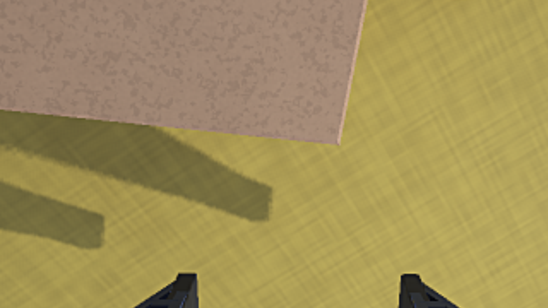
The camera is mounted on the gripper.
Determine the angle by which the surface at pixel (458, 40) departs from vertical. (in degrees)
90°
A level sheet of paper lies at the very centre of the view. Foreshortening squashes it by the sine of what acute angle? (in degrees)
68°
